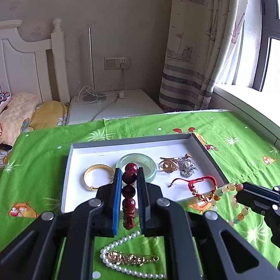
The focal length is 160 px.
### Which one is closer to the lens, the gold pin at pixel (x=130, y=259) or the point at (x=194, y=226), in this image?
the point at (x=194, y=226)

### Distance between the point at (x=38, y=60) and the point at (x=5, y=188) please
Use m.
~0.876 metres

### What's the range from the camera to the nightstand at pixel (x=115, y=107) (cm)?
~85.4 centimetres

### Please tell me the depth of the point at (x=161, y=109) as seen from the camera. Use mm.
~881 millimetres

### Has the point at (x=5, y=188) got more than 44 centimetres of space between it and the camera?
no

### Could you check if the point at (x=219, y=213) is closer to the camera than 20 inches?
yes

